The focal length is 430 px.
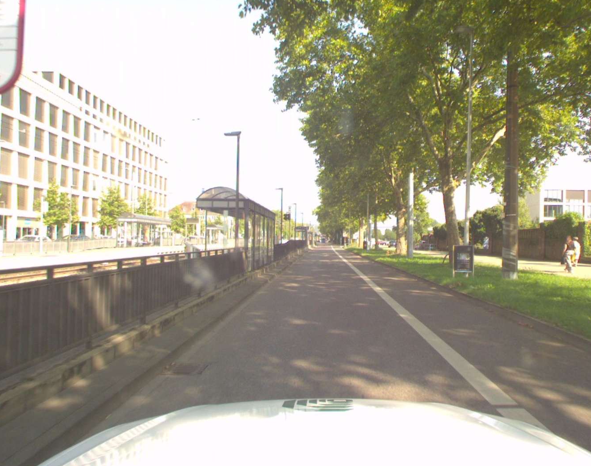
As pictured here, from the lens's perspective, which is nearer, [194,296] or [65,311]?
[65,311]

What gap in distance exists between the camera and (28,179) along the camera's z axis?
53.3 m

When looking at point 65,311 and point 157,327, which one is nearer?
point 65,311

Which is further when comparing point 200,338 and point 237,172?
point 237,172

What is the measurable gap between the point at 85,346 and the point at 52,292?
15.7 ft

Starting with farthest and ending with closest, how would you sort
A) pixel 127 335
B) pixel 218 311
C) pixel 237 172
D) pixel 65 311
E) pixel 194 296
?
pixel 237 172, pixel 194 296, pixel 218 311, pixel 127 335, pixel 65 311

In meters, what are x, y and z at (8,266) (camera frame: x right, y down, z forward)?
(-12.09, 1.41, 18.69)

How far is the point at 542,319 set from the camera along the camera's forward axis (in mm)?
7116

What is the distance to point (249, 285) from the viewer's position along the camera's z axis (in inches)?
513

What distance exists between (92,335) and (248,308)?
16.3 ft

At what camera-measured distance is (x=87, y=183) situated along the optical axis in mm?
66762

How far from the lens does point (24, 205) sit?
53.0 metres

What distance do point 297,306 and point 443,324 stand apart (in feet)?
11.4

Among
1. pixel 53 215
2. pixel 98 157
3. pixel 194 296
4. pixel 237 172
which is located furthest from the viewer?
pixel 98 157

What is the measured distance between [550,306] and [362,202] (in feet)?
139

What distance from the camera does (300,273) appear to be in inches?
748

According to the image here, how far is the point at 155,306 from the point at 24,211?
180 ft

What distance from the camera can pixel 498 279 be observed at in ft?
47.0

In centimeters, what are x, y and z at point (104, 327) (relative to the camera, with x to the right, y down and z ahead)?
(-221, 109, 509)

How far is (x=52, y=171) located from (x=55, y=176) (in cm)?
79

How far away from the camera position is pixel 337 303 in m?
10.1

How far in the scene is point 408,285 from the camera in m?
13.6

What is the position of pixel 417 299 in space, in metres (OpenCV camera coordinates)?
(3.03, 1.63, 10.54)
